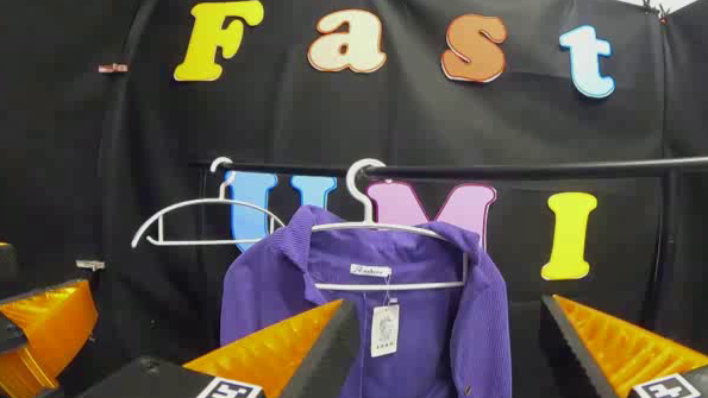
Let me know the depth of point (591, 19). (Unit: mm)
~985 mm

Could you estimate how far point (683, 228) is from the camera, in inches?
~32.4 in

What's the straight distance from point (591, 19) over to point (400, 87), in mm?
~760 mm

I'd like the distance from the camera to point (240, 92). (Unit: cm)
~105.2 cm

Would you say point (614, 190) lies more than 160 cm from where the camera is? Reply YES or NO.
NO

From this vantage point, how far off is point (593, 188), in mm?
~922 mm

